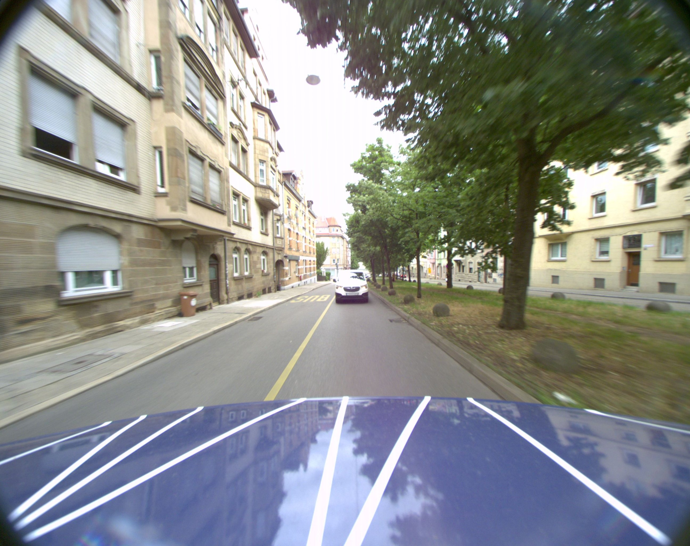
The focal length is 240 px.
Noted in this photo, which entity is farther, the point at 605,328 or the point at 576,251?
the point at 576,251

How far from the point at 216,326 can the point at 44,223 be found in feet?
15.1

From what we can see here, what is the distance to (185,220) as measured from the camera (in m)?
8.34

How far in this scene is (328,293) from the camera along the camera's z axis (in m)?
20.4

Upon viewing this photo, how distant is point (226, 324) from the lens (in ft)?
27.8

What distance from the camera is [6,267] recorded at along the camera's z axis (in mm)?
4531

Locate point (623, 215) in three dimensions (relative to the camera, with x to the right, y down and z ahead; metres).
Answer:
(18.74, -4.05, 16.36)

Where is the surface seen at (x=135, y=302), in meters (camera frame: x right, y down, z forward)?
(-6.33, 0.79, 7.27)

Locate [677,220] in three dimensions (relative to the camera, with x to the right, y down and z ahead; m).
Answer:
(18.56, -3.11, 13.60)

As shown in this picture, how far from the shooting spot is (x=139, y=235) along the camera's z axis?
740 centimetres

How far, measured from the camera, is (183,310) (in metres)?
8.86

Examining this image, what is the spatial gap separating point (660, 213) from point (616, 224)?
240cm

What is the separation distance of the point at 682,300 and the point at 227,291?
23.8 m

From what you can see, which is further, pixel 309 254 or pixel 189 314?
pixel 309 254

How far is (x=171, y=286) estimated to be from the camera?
28.7 ft

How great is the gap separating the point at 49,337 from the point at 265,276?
13391 mm

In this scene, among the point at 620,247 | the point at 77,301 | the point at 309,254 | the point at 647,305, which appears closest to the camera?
the point at 77,301

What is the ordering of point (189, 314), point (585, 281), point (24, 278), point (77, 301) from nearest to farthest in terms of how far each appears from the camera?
point (24, 278)
point (77, 301)
point (189, 314)
point (585, 281)

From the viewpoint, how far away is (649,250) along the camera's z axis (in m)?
14.9

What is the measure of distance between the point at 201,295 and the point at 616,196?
26554mm

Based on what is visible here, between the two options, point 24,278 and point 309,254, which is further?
point 309,254

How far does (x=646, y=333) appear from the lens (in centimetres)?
556

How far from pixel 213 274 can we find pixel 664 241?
25.7 meters
